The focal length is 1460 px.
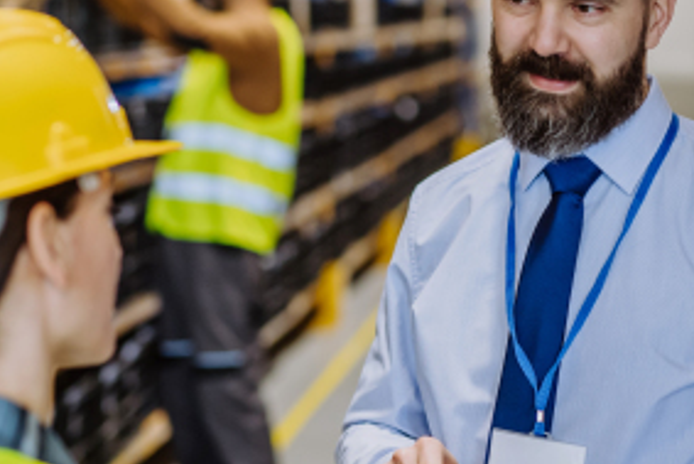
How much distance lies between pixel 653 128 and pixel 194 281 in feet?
10.5

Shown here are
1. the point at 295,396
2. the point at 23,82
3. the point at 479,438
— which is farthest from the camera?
the point at 295,396

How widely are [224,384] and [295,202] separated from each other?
10.8ft

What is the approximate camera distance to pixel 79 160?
1.37 meters

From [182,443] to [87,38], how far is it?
1461 millimetres

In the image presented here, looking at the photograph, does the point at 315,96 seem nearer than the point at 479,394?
No

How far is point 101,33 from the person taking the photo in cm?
531

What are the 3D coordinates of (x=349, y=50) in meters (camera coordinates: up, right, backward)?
(1.27, 0.02, -10.22)

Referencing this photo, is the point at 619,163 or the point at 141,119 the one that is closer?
the point at 619,163

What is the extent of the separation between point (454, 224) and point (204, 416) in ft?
9.91

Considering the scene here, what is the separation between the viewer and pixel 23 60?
1.36 meters

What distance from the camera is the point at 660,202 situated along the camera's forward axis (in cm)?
197

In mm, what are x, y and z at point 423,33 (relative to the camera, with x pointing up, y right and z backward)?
(1827, 699, -13415)

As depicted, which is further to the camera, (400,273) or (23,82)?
(400,273)

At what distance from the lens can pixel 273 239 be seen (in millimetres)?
5166

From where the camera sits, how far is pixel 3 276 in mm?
1322

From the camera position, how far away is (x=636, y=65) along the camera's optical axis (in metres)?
2.02

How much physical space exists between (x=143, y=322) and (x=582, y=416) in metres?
4.36

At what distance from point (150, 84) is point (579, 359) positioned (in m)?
4.75

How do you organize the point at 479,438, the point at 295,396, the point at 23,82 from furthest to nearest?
1. the point at 295,396
2. the point at 479,438
3. the point at 23,82

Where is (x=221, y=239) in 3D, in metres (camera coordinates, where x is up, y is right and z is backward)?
(-0.03, -0.43, -5.02)

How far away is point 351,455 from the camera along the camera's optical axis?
2.08 m

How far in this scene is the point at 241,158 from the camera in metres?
5.06
